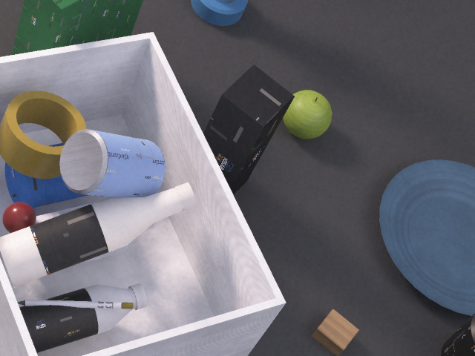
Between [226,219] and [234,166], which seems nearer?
[226,219]

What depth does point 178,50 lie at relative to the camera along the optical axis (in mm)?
1709

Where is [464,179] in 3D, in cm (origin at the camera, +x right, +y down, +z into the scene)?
(33.5, 0.2, 171.8)

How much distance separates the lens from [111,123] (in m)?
1.598

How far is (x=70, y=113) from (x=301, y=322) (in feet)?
1.323

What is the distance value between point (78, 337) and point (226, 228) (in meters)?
0.217

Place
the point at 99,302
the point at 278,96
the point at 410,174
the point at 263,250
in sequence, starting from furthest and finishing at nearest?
the point at 410,174 → the point at 263,250 → the point at 278,96 → the point at 99,302

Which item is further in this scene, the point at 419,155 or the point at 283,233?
the point at 419,155

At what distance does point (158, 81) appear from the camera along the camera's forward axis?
58.39 inches

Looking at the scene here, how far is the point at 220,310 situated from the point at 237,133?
0.222m

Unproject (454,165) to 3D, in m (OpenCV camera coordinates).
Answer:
(0.320, -0.019, 1.718)

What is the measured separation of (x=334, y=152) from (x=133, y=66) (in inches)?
13.53

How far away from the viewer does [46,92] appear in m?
1.443

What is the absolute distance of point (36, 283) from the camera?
4.702 ft

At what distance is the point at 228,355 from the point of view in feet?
4.614

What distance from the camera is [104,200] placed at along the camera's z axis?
1.357 metres

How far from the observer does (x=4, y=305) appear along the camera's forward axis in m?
1.240
